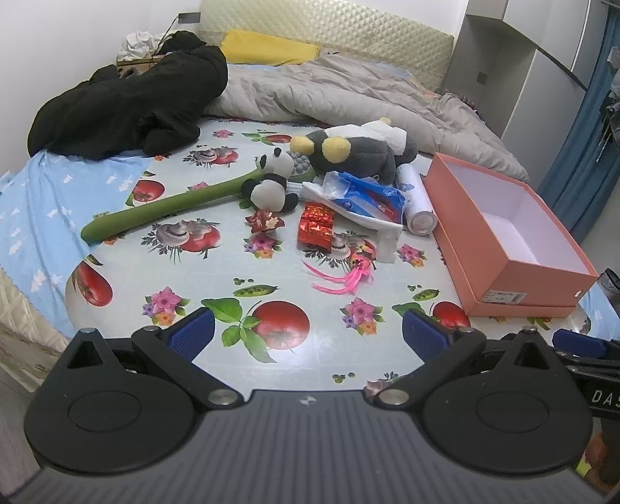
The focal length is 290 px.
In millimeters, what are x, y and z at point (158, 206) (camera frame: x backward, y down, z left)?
(-423, -60, 244)

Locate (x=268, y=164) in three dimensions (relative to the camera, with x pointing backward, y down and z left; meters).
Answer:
(-0.467, -0.131, 0.068)

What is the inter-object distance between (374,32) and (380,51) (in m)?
0.153

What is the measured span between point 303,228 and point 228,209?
0.452ft

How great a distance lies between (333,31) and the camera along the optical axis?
5.298 feet

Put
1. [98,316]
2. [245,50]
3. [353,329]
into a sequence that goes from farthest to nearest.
[245,50], [353,329], [98,316]

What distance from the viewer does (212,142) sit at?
64.9 cm

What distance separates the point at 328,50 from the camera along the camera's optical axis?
5.584 feet

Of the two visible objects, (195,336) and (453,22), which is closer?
(195,336)

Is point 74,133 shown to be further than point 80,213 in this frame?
Yes

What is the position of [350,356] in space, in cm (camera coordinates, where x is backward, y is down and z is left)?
(-32.3, 13.3, -4.9)

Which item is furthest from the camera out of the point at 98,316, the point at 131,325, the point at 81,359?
the point at 131,325

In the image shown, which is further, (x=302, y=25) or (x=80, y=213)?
(x=302, y=25)

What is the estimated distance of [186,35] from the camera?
4.754 ft

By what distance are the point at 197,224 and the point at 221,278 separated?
122mm

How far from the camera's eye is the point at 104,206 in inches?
16.83

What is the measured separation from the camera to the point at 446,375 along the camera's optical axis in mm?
67

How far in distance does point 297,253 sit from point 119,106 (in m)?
0.537

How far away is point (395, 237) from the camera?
47.9 cm

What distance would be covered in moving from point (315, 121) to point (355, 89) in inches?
13.12

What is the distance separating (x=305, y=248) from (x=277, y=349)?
7.06 inches

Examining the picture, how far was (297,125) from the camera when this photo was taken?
0.818 m

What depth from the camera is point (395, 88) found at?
105.9cm
